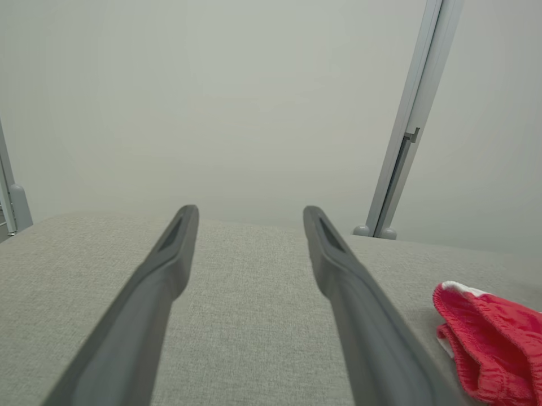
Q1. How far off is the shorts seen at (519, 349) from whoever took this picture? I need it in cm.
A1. 19.9 cm.

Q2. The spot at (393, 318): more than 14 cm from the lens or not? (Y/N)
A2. N.

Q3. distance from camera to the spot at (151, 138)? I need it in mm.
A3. 666 mm.

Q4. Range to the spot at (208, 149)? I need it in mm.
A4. 670 mm.

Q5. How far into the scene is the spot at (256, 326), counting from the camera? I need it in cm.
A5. 25.2 cm.

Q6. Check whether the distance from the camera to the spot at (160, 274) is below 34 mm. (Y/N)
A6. N.

